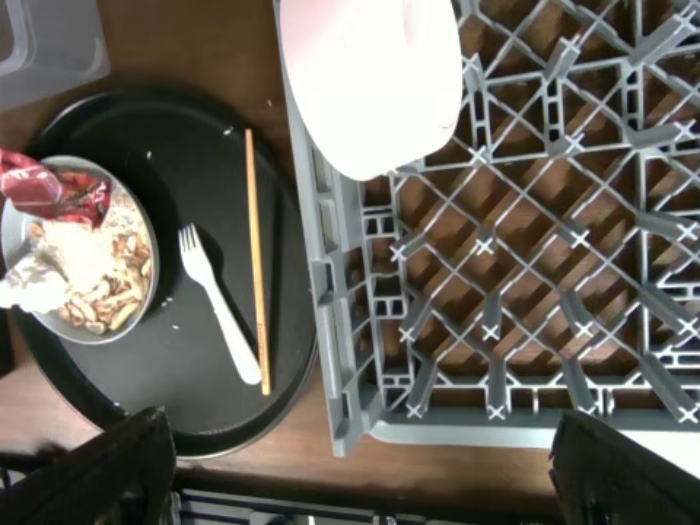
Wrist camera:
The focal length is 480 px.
Depth-wise, along the approach, the fork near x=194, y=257 lies in front of the fingers by 32.8 centimetres.
Getting the TCP in line with the chopstick takes 9.9 centimetres to the left and 0.2 centimetres up.
To be in line with the fork, the fingertips should slide 15.9 centimetres to the left.
Compared with the fingertips, the black tray near x=161, y=136 sits off to the side by 18.9 centimetres to the left.
